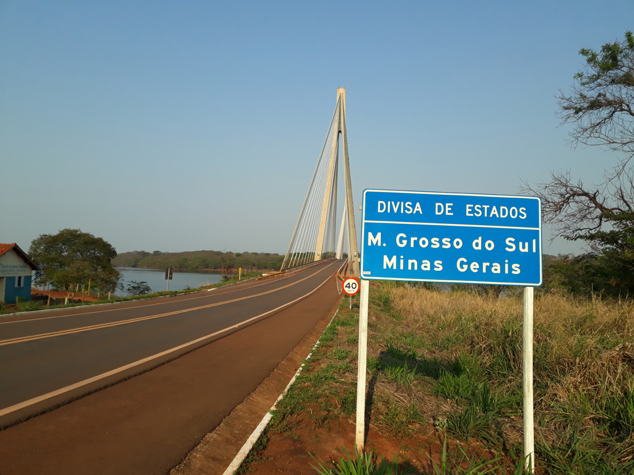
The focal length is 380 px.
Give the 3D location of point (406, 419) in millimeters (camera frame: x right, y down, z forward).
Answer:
(1082, 2206, 4605)

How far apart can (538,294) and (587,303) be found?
3.85 metres

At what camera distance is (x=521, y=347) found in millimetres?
6594

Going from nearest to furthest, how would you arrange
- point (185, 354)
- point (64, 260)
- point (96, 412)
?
point (96, 412)
point (185, 354)
point (64, 260)

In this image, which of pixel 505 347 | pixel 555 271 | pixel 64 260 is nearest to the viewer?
pixel 505 347

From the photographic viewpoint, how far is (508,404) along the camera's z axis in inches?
203

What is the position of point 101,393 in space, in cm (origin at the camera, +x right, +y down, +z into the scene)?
(-320, 233, 566)

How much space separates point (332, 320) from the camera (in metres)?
14.0

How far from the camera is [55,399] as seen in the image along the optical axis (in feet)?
17.3

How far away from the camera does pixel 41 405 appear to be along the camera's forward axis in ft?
16.5

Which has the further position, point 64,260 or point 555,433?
point 64,260

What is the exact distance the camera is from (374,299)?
2130 centimetres

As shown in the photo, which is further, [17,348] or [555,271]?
[555,271]

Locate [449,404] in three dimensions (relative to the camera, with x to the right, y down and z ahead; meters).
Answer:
(1.74, 2.19, 5.00)

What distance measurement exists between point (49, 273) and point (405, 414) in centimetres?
4732

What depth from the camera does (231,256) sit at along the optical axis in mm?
61062

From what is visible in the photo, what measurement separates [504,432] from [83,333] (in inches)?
400

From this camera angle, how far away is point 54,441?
13.5ft

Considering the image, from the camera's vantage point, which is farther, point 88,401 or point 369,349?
point 369,349

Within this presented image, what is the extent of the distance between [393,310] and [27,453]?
1462cm

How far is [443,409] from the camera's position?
4840 mm

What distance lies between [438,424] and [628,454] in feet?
5.92

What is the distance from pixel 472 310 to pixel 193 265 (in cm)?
6443
